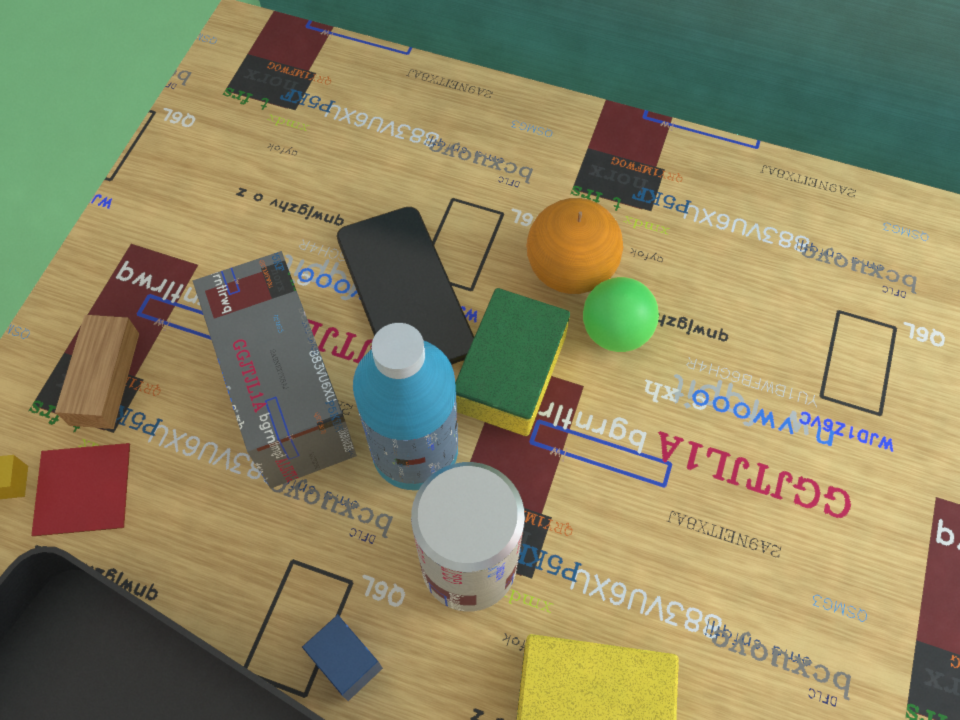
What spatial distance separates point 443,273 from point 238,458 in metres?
0.213

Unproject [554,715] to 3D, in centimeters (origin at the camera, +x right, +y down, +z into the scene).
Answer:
(4.6, 22.0, 57.5)

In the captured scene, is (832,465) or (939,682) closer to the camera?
(939,682)

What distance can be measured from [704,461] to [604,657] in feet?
0.555

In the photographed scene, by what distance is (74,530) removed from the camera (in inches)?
25.74

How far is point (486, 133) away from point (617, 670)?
0.463 meters

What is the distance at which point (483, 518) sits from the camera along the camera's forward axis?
536mm

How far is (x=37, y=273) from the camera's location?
5.195ft

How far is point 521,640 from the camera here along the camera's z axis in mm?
624

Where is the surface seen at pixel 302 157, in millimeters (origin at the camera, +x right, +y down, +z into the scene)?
(-153, -175, 802)

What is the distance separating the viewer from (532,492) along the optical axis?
0.670m

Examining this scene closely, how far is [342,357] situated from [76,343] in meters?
0.197

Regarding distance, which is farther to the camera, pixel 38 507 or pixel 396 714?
pixel 38 507

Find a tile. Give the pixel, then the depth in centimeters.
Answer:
(81, 489), 66.7 centimeters

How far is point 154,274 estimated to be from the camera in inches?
29.50

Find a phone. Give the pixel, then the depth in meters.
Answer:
(405,279), 0.739 meters

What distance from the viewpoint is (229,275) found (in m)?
0.659

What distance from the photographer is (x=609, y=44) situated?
0.868 meters

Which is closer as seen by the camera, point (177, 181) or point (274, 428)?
point (274, 428)
